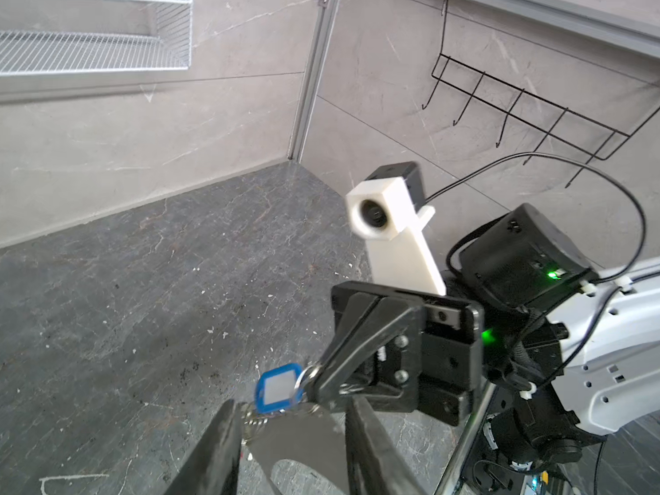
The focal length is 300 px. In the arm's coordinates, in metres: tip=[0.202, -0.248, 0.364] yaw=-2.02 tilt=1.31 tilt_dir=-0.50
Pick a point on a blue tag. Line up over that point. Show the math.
Blue tag: pixel (277, 391)
Spot straight below the gripper: below the picture
Error right in the picture ≈ 0.004 m
Error up in the picture ≈ 0.033 m
Picture right, in the arm's axes = (cos(yaw), sin(yaw)) = (cos(-2.02), sin(-2.02)) = (-0.434, -0.901)
Picture up, in the arm's axes = (-sin(yaw), cos(yaw)) = (0.901, -0.434)
Move = error right · picture right + error up · picture up = 0.004 · (-0.434, -0.901) + 0.033 · (0.901, -0.434) = (0.028, -0.018) m
Target = tip + move = (0.202, -0.248) + (0.028, -0.018) = (0.230, -0.266) m
Distance to move = √(0.028² + (-0.018)²) = 0.033 m
Already lined up (within 0.02 m)? 0.033 ≥ 0.02, so no
